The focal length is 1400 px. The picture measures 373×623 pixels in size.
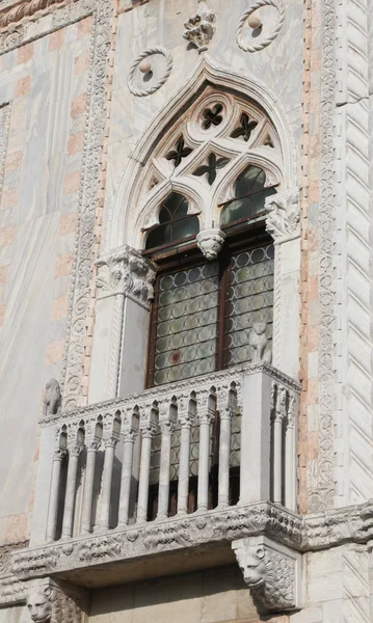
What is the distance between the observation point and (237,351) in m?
11.7

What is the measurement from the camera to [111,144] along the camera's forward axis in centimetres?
1306

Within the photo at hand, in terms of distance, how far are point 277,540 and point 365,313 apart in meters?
1.92

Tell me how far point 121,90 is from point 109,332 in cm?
256

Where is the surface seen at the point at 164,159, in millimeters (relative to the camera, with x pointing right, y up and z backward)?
(-200, 1392, -12789)

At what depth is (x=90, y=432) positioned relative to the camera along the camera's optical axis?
1104 cm

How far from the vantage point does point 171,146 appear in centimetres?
1279

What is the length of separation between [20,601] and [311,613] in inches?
106

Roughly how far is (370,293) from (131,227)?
279cm

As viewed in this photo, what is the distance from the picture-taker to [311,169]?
38.0ft

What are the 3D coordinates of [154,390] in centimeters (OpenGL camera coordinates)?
(-25, -61, -1077)

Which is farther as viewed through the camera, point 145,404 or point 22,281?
point 22,281

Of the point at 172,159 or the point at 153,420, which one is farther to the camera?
the point at 172,159

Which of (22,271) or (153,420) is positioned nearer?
(153,420)

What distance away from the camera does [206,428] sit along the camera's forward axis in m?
10.4

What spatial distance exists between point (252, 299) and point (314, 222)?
915mm

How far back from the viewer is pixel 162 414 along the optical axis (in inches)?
420

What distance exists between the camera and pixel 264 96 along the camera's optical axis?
477 inches

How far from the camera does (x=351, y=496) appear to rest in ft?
33.1

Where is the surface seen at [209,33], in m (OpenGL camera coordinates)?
(0.21, 2.54, -12.80)

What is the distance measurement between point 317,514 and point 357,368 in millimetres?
1163
